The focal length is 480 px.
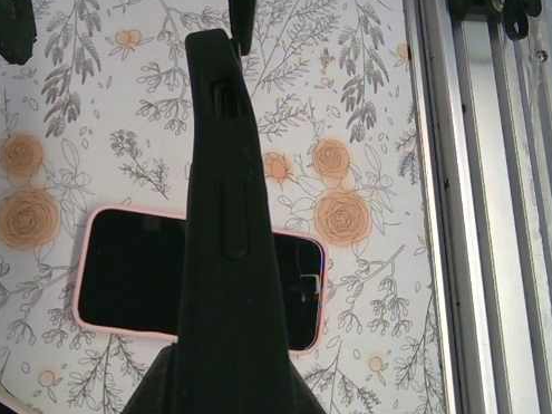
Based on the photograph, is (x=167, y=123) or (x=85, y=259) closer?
(x=85, y=259)

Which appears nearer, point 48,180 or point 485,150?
point 48,180

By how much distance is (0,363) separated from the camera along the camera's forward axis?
0.862 ft

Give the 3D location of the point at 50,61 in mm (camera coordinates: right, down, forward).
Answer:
(-148, -96, 300)

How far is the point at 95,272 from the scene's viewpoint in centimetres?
27.4

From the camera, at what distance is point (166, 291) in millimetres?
283

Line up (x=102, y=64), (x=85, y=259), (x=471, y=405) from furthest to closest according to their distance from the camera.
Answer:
(x=471, y=405) > (x=102, y=64) > (x=85, y=259)

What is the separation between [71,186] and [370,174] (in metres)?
0.200

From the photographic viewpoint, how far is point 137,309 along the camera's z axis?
0.907 feet

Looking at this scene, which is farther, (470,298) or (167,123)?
(470,298)

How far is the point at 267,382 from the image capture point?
0.201 feet

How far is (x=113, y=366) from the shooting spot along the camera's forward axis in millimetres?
279

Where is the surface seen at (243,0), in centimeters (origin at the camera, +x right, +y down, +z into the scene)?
(-0.9, -5.8, 13.4)

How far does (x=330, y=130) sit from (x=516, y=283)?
0.166 meters

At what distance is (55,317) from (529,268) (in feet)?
1.042

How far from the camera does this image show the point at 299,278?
0.305m

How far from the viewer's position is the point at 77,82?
11.89 inches

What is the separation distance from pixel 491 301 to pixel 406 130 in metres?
0.131

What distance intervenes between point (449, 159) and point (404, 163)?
0.035 m

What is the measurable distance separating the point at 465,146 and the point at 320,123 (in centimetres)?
10.8

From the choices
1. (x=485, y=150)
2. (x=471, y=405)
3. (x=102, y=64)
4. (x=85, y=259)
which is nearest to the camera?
(x=85, y=259)

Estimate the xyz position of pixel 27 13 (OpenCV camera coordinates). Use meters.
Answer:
(-0.087, -0.068, 0.158)

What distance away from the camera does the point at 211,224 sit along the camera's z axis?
0.078 m
